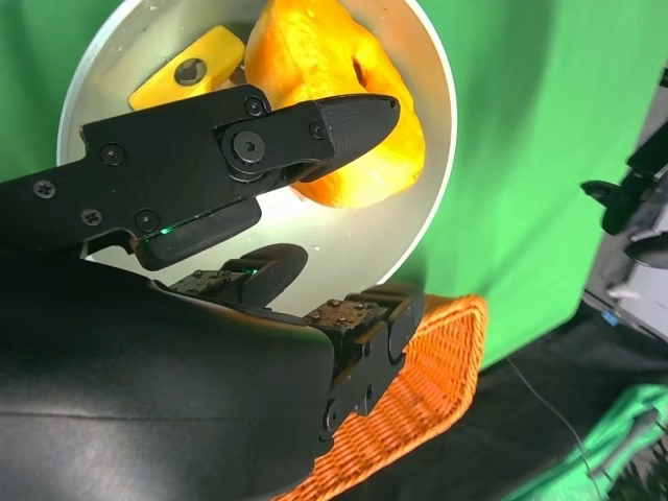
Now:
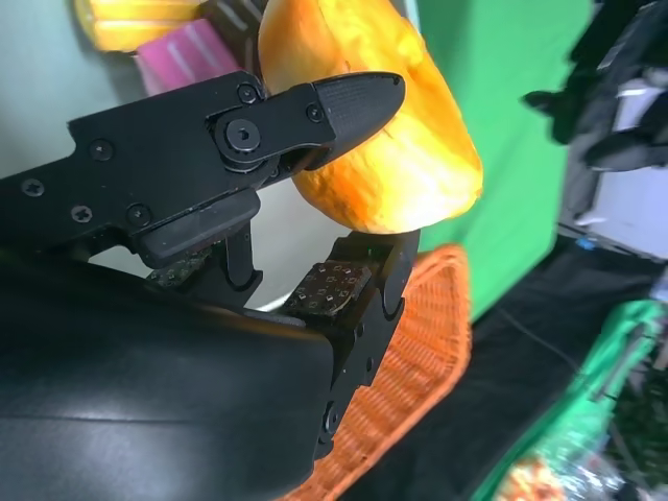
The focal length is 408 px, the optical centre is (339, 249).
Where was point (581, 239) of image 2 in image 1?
[607, 312]
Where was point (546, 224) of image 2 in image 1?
[572, 292]
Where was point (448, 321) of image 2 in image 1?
[458, 365]
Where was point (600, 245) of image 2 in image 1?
[625, 322]
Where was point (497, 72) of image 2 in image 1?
[548, 147]
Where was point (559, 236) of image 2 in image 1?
[585, 305]
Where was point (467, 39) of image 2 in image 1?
[525, 115]
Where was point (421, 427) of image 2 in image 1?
[411, 461]
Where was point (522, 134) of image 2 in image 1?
[562, 205]
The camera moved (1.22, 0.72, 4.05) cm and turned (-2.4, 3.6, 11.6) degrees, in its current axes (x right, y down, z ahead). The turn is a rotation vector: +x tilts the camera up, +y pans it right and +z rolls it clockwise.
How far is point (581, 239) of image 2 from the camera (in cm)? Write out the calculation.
In image 1: (607, 312)
Lens distortion: small
Without the rotation = (607, 312) rotated by (2.4, -3.6, -11.6) degrees = (576, 242)
Disparity in x = 576 - 581 = -5 px, too small to triangulate
Estimated depth: about 100.3 cm
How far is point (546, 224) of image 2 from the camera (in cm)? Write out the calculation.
In image 1: (572, 292)
Lens distortion: small
Without the rotation = (572, 292) rotated by (2.4, -3.6, -11.6) degrees = (541, 230)
Disparity in y = 230 - 224 = 6 px, too small to triangulate
Estimated depth: about 59.7 cm
